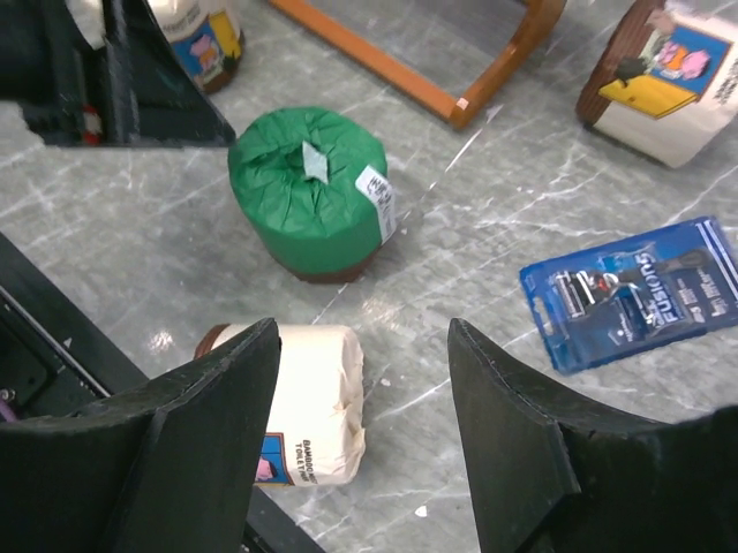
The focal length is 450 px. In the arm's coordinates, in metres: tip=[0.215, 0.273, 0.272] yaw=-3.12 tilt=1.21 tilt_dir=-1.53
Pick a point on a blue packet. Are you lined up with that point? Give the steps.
Blue packet: at (616, 300)
Spot straight below the gripper: (391, 392)
Error right in the picture ~ 0.198 m
Error up in the picture ~ 0.077 m
Picture right, in the arm's axes = (cos(yaw), sin(yaw)) = (cos(-3.12), sin(-3.12)) = (-1.000, -0.022)
Picture up, in the arm's axes = (-sin(yaw), cos(yaw)) = (0.022, -1.000)
Move = error right * picture right + error up * picture up = 0.198 * (-1.000, -0.022) + 0.077 * (0.022, -1.000) = (-0.196, -0.081) m
Goal = tip + move = (0.215, 0.273) + (-0.196, -0.081) = (0.019, 0.192) m
Distance to move = sqrt((-0.196)**2 + (-0.081)**2) = 0.212 m
Lined up (within 0.02 m)? 0.212 >= 0.02, so no
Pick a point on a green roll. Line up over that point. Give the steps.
Green roll: at (306, 167)
Spot straight below the gripper: (391, 392)
Error right in the picture ~ -0.055 m
Error up in the picture ~ 0.143 m
Picture right, in the arm's axes = (cos(yaw), sin(yaw)) = (cos(-3.12), sin(-3.12)) = (-1.000, -0.022)
Picture up, in the arm's axes = (-sin(yaw), cos(yaw)) = (0.022, -1.000)
Move = error right * picture right + error up * picture up = -0.055 * (-1.000, -0.022) + 0.143 * (0.022, -1.000) = (0.058, -0.142) m
Goal = tip + move = (0.215, 0.273) + (0.058, -0.142) = (0.273, 0.131) m
Distance to move = sqrt(0.058**2 + (-0.142)**2) = 0.153 m
Lined up already (within 0.02 m)? 0.153 >= 0.02, so no
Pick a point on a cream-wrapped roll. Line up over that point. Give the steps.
Cream-wrapped roll: at (314, 442)
Spot straight below the gripper: (391, 392)
Error right in the picture ~ -0.046 m
Error up in the picture ~ -0.040 m
Picture right, in the arm's axes = (cos(yaw), sin(yaw)) = (cos(-3.12), sin(-3.12)) = (-1.000, -0.022)
Picture up, in the arm's axes = (-sin(yaw), cos(yaw)) = (0.022, -1.000)
Move = error right * picture right + error up * picture up = -0.046 * (-1.000, -0.022) + (-0.040) * (0.022, -1.000) = (0.045, 0.041) m
Goal = tip + move = (0.215, 0.273) + (0.045, 0.041) = (0.260, 0.314) m
Distance to move = sqrt(0.045**2 + 0.041**2) = 0.061 m
Lined up already (within 0.02 m)? 0.061 >= 0.02, so no
